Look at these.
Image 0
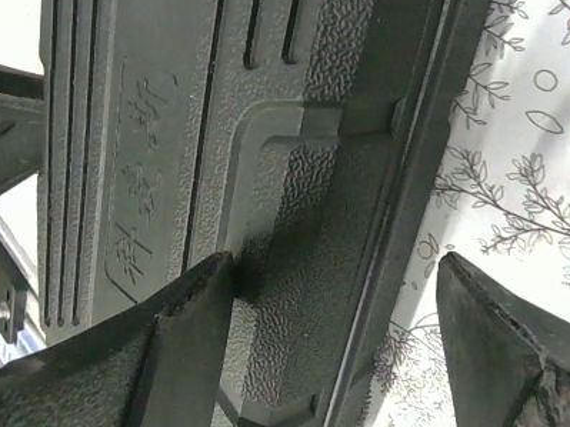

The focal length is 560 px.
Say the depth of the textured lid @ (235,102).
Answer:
5.4 inches
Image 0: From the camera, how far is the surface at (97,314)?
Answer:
8.4 inches
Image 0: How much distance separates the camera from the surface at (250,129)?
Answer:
5.3 inches
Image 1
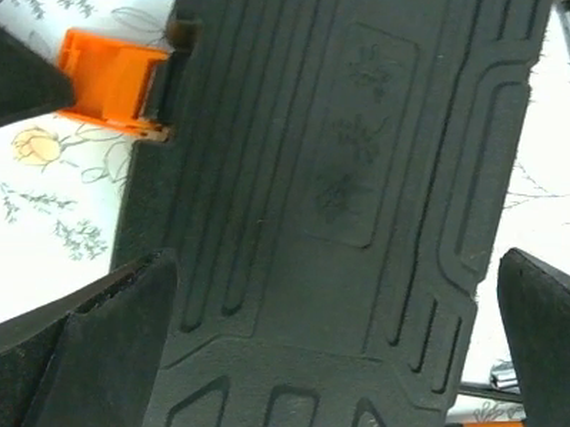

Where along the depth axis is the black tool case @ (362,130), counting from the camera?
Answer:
7.9 inches
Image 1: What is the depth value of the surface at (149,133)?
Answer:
9.0 inches
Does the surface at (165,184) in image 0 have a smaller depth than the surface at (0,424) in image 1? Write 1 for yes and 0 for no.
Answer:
0
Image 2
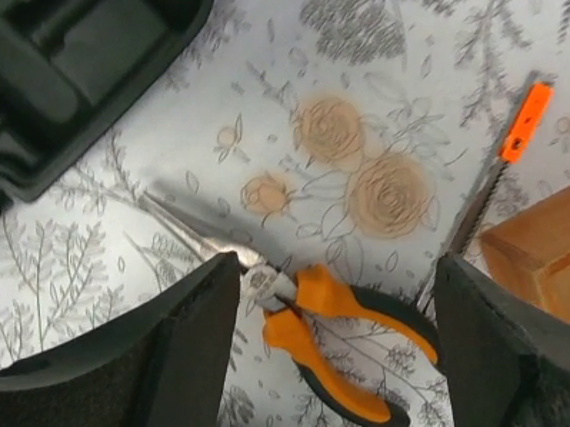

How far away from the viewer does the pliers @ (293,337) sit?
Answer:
9.4 inches
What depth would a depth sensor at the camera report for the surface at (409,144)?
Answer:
9.6 inches
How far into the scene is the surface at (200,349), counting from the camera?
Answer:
4.4 inches
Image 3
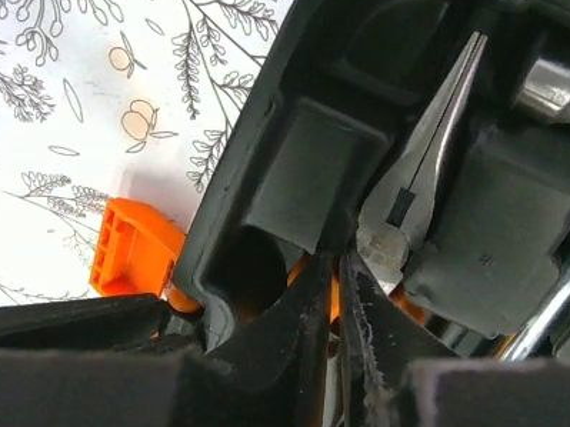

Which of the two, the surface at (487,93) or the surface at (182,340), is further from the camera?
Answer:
The surface at (182,340)
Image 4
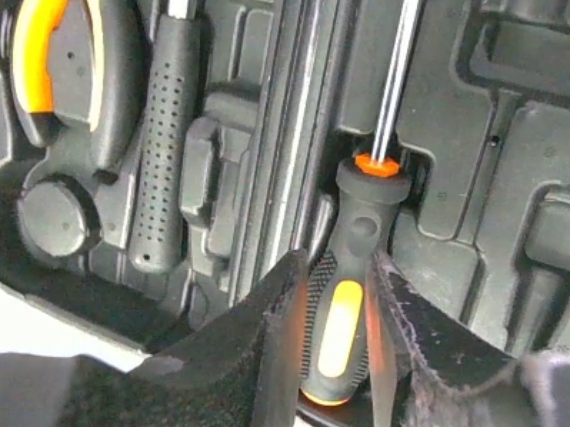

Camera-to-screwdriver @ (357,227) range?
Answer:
7.6 inches
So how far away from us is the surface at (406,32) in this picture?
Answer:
6.6 inches
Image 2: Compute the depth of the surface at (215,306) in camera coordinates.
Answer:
4.9 inches
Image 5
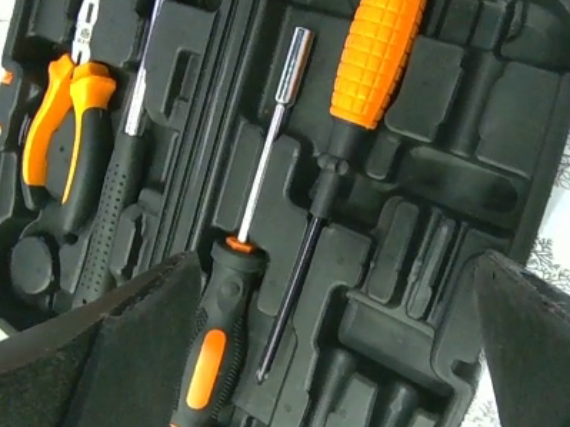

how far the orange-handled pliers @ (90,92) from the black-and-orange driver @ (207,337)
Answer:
5.8 inches
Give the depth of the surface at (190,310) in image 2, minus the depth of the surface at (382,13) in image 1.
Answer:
-3.7 inches
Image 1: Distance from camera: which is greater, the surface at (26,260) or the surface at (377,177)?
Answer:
The surface at (26,260)
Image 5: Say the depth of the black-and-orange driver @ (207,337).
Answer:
10.4 inches
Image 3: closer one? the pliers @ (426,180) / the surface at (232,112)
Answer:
The pliers @ (426,180)
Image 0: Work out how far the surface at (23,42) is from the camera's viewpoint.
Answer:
14.9 inches
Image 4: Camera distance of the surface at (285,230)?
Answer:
7.8 inches
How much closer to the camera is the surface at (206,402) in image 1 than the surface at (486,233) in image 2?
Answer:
2.6 inches
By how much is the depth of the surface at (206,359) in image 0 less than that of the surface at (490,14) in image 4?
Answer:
1.9 inches
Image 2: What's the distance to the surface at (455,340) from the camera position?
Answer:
4.7 inches
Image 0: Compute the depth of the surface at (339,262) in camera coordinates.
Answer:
5.7 inches
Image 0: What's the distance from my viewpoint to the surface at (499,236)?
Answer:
6.5 inches
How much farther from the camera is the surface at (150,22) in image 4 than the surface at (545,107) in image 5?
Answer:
1.1 inches
